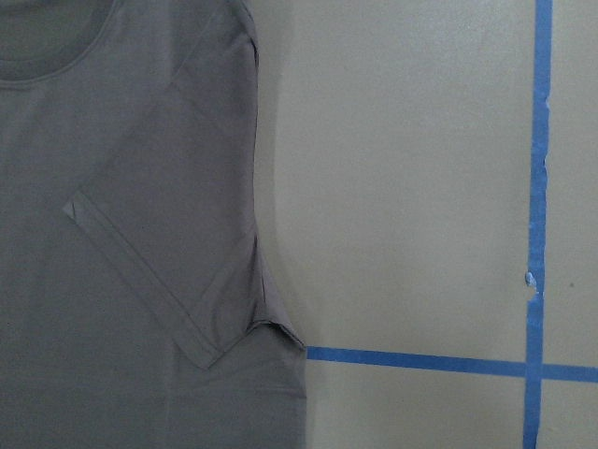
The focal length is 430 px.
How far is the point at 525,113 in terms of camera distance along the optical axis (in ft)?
0.92

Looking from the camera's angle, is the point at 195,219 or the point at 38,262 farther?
the point at 38,262

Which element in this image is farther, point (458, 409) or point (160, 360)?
point (160, 360)

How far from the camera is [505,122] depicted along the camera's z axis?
11.18 inches

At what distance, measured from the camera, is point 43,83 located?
0.36 meters

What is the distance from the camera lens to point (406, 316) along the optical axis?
298mm

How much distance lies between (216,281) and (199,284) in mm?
14

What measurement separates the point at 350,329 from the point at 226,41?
0.760 feet

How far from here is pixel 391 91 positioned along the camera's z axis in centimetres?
30.0

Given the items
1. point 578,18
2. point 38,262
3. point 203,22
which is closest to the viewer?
point 578,18

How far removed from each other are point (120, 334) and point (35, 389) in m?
0.10

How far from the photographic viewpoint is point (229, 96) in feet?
1.07

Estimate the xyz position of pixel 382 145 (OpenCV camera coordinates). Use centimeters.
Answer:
(5.7, -5.4, 30.1)

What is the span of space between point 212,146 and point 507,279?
0.23m

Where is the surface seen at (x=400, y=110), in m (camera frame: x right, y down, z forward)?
(0.069, -0.078, 0.299)

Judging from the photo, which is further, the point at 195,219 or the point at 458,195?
the point at 195,219

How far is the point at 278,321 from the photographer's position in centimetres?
31.4

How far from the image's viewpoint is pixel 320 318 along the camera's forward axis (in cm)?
31.1

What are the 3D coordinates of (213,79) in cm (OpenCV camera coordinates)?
(-6.6, -10.9, 32.8)

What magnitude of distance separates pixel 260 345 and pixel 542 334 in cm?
19.1

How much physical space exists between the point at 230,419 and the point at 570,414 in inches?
9.15

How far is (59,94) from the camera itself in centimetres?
35.7

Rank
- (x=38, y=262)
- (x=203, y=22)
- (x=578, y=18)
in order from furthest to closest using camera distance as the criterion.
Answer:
(x=38, y=262) > (x=203, y=22) > (x=578, y=18)
